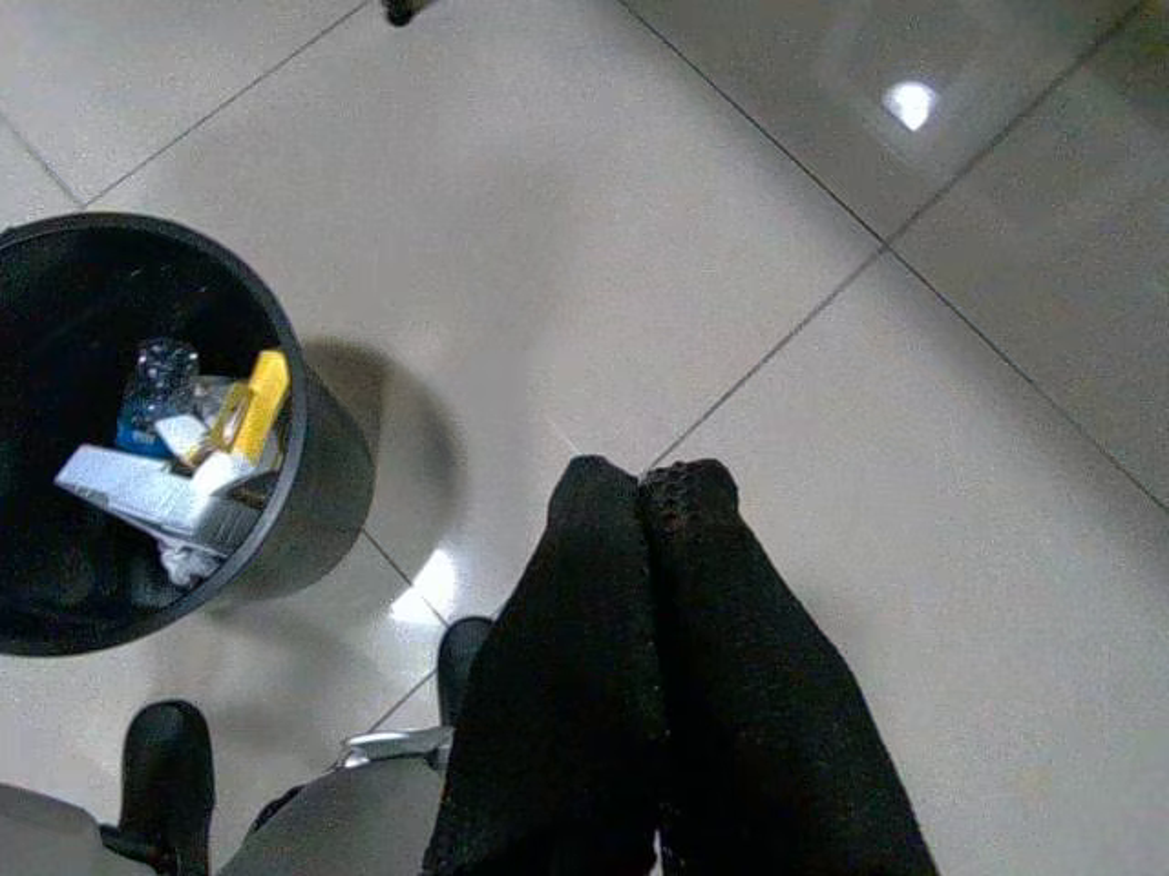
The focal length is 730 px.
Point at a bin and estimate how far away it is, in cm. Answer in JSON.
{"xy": [95, 283], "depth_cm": 46.2}
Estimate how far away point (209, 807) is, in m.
0.512
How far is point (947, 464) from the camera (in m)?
0.629
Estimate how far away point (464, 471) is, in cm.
62.3
